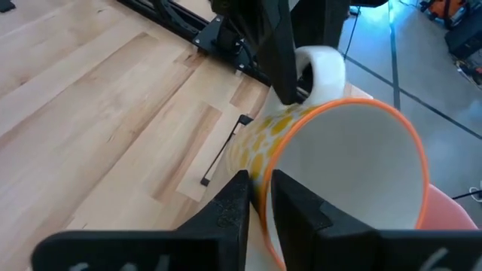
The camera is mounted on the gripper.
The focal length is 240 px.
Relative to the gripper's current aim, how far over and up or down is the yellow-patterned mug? Right: 45 millimeters, up: 7 millimeters.
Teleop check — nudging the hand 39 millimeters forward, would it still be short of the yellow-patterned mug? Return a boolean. False
